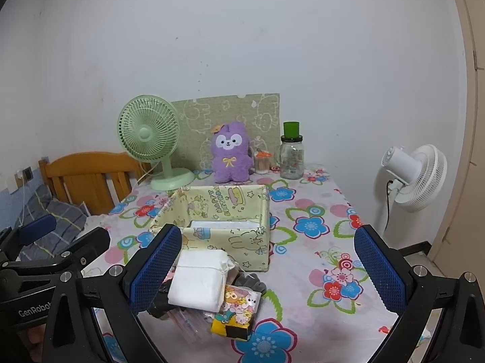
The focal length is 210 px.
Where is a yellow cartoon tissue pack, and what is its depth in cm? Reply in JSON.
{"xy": [237, 311], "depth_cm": 21.5}
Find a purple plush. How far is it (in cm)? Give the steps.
Position in the image: (232, 153)
Endpoints: (212, 153), (248, 151)
Size in the image = sqrt((248 - 212)^2 + (153 - 151)^2) = 36 px
True size: about 12.6 cm
Distance from the camera = focal length * true size / size in the image = 210 * 12.6 / 36 = 73.5 cm
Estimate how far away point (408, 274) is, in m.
0.06
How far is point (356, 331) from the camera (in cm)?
19.7
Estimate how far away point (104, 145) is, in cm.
74.9
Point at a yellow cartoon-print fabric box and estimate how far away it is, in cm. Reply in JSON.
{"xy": [232, 232], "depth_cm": 29.2}
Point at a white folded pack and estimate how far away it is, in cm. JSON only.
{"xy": [200, 276], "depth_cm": 22.9}
